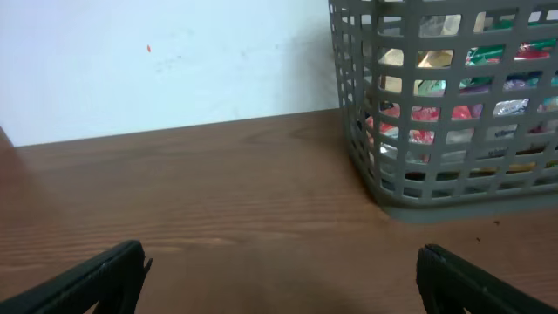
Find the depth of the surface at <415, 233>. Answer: About 30.7 cm.
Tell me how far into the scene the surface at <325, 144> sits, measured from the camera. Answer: About 48.6 cm.
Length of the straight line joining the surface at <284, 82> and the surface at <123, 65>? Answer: About 31.3 cm.
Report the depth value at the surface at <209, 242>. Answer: About 32.7 cm.
